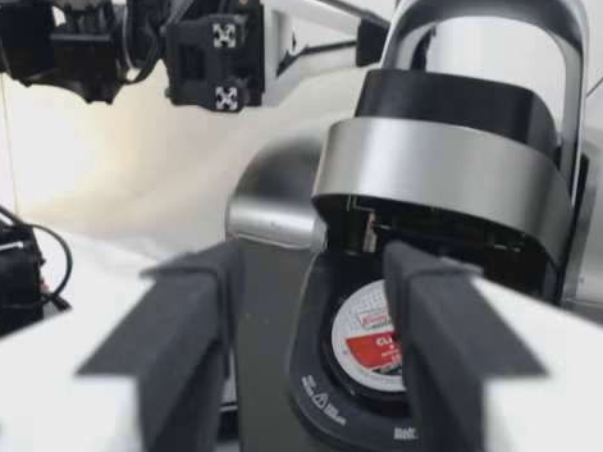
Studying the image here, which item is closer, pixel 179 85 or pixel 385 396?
pixel 385 396

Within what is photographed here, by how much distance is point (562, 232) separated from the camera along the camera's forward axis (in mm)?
347

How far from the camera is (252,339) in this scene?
442 millimetres

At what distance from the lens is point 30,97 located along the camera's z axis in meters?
0.893

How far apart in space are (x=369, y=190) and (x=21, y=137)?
0.687 meters

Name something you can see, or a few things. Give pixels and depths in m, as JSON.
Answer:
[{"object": "holder", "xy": [321, 395], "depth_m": 0.328}]

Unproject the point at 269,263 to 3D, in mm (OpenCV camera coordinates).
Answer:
(-17, 19, 425)

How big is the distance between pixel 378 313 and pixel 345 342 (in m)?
0.018

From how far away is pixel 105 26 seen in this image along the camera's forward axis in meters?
0.506

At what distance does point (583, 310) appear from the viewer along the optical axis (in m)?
0.377

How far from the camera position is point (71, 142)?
90.5cm

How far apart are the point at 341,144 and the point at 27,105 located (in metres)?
0.650

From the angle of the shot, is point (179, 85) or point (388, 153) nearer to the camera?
point (388, 153)

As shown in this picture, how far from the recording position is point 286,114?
2.790 feet

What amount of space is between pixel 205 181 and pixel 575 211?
1.841 ft

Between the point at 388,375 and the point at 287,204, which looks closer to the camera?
the point at 388,375

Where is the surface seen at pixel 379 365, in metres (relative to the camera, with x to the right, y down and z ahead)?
(0.031, 0.056, 0.325)

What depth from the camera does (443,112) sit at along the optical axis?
0.323 metres
